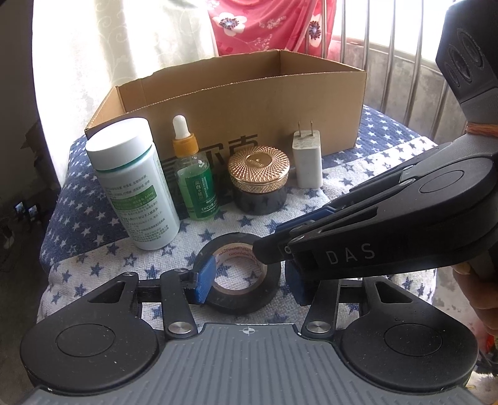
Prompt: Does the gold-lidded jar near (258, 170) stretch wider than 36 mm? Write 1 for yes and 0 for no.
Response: 1

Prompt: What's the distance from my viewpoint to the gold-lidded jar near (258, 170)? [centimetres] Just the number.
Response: 19.2

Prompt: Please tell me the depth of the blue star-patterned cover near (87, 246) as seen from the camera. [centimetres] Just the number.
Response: 19.5

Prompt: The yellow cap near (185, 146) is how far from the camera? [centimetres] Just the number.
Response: 17.5

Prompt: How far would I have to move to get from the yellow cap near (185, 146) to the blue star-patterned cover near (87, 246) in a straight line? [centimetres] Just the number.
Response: 14.7

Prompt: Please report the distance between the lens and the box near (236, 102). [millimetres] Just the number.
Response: 182

